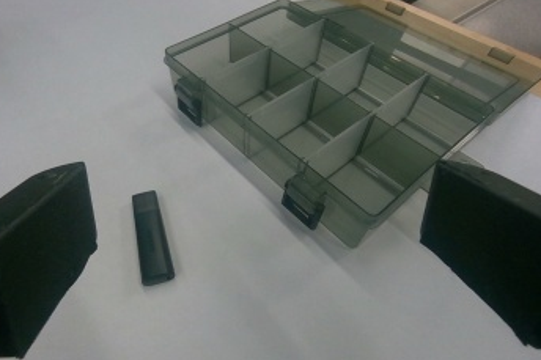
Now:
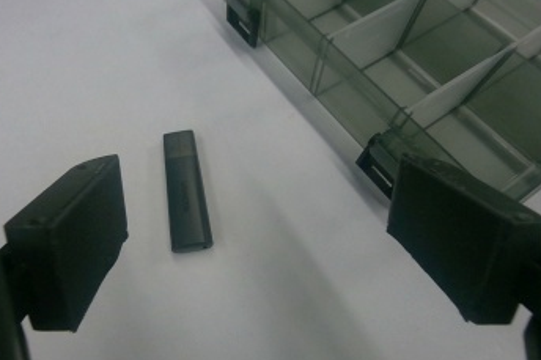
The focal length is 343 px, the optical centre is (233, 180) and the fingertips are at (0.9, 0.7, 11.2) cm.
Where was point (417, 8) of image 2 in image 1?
[312, 92]
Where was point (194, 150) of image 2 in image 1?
[156, 205]
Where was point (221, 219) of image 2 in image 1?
[181, 256]
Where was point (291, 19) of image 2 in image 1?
[222, 105]
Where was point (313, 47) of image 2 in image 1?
[240, 124]
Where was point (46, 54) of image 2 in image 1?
[34, 141]
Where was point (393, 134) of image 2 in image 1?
[299, 178]
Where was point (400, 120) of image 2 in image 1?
[302, 167]
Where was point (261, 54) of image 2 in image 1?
[206, 130]
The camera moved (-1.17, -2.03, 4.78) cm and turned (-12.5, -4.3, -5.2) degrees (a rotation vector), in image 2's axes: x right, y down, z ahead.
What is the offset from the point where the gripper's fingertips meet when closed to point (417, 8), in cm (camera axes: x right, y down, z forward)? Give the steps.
Same point in image 1: (312, 92)
Lens distortion: small
With the camera's turn undone = (312, 92) rotated by (12.5, 4.3, 5.2) degrees = (360, 13)
Disparity in x = 360 − 417 = -57 px
Pixels from centre = 360 − 233 = 127 px
Depth = (focal length × move right − pixels from centre × move ahead) / disparity = (343 × (-1.17) − 127 × 4.78) / (-57) = (-401.31 − 607.06) / (-57) = -1008.37 / (-57) = 17.7 cm
Right of the camera ≈ 9.6 cm
Down from the camera ≈ -9.0 cm
Offset = (right, down, depth) − fingertips = (9.6, -9.0, 17.7) − (0.9, 0.7, 11.2) = (8.7, -9.7, 6.5) cm
Would the fingertips close on that exact spot? no
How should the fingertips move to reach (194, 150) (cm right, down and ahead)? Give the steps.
Same point in image 1: (156, 205)
Lens distortion: small
With the camera's turn undone = (156, 205) rotated by (12.5, 4.3, 5.2) degrees = (184, 124)
Disparity in y = 124 − 150 = -26 px
Pixels from centre = 124 − 180 = -56 px
Depth = (focal length × move down − pixels from centre × move ahead) / disparity = (343 × (-2.03) − (-56) × 4.78) / (-26) = (-696.29 − (-267.68)) / (-26) = -428.61 / (-26) = 16.5 cm
Right of the camera = (x − centre x) × depth / focal length = (194 − 233) × 16.5 / 343 = -1.9 cm
Down from the camera = (y − centre y) × depth / focal length = (150 − 180) × 16.5 / 343 = -1.4 cm
Offset = (right, down, depth) − fingertips = (-1.9, -1.4, 16.5) − (0.9, 0.7, 11.2) = (-2.8, -2.1, 5.3) cm
Would the fingertips close on that exact spot? no
